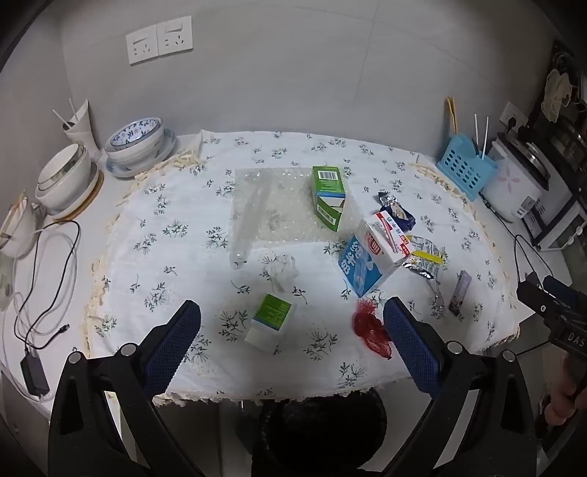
Distance between the surface at (x=200, y=185) and the surface at (x=418, y=264) please
[cm] Answer: 42.6 cm
For the surface at (x=245, y=206) and the surface at (x=276, y=108), whose distance to the camera is larger? Answer: the surface at (x=276, y=108)
the depth at the surface at (x=276, y=211)? [cm] Answer: 38.6 cm
What's the depth to the surface at (x=257, y=181)? [cm] Answer: 42.2 cm
What's the depth of the surface at (x=200, y=185) in this frame? [cm] Answer: 40.8 cm
What distance is there between the surface at (x=245, y=206) and the surface at (x=138, y=247)? [cm] Answer: 20.4 cm
What's the depth of the surface at (x=138, y=247) in this frame? [cm] Answer: 31.7 cm
For the log: distance between the surface at (x=276, y=108) and the surface at (x=276, y=211)? [cm] Answer: 28.9 cm
